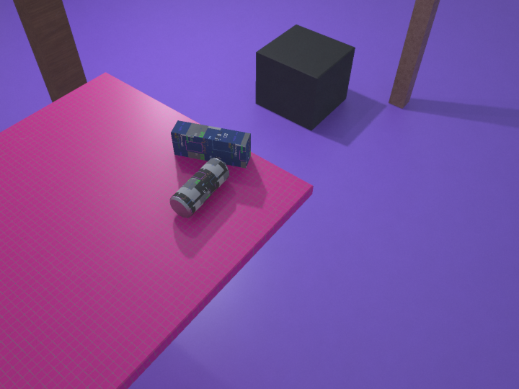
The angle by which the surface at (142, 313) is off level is 0°.
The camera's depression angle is 48°.
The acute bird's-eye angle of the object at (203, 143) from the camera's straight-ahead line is 76°.
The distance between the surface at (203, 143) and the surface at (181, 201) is 6.4 inches.
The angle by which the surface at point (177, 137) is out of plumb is 0°.
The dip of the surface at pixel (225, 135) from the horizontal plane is 0°.
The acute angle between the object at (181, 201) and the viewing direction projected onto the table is 32°.
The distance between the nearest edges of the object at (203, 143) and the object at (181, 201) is 1.1 inches.
